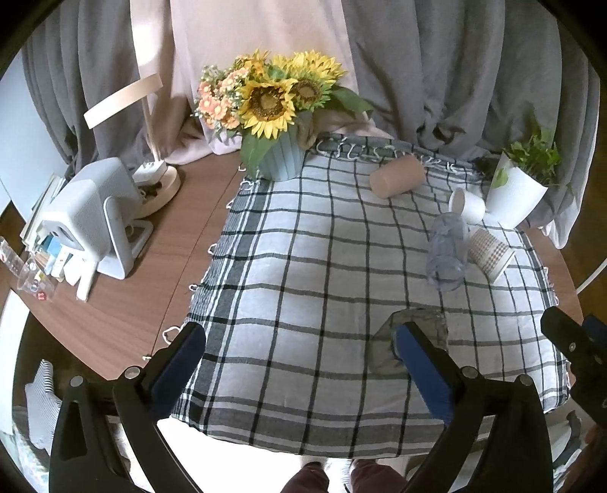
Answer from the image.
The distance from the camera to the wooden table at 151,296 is 32.6 cm.
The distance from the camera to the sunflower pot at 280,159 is 43.2 cm.
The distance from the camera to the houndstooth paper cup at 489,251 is 29.7 cm.
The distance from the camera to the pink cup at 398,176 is 40.5 cm.
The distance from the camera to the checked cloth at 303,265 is 35.0 cm.
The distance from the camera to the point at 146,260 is 37.1 cm.
